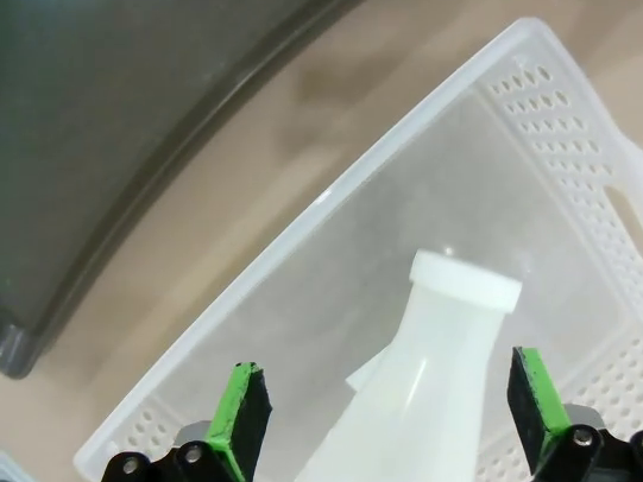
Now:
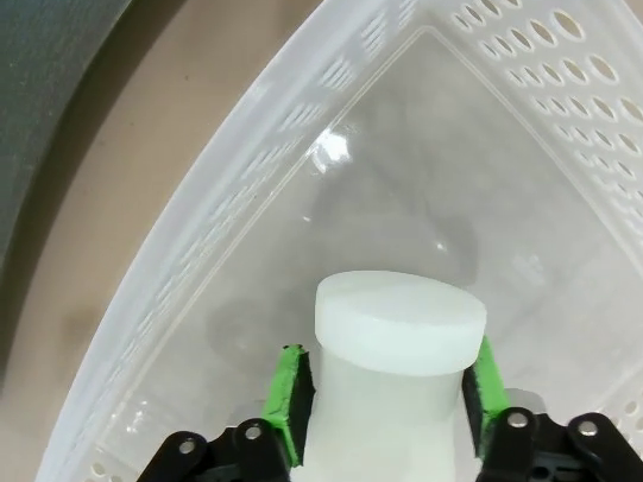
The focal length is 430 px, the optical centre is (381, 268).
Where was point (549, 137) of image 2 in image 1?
[541, 168]
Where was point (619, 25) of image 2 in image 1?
[588, 99]
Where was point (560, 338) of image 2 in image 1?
[542, 317]
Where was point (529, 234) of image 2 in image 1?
[524, 234]
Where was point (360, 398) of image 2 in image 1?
[418, 320]
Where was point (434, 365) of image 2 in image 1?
[468, 300]
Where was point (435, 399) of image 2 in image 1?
[467, 326]
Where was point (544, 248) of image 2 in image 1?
[534, 246]
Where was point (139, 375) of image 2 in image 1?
[212, 324]
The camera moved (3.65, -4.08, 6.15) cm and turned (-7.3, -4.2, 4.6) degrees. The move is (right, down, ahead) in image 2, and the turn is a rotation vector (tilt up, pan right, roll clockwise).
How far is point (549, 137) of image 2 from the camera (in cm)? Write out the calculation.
Same point in image 1: (541, 168)
Lens distortion: too large to triangulate
Depth ~ 13.6 cm
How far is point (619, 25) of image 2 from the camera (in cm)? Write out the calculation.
Same point in image 1: (588, 99)
Lens distortion: too large to triangulate
Depth ~ 6.1 cm
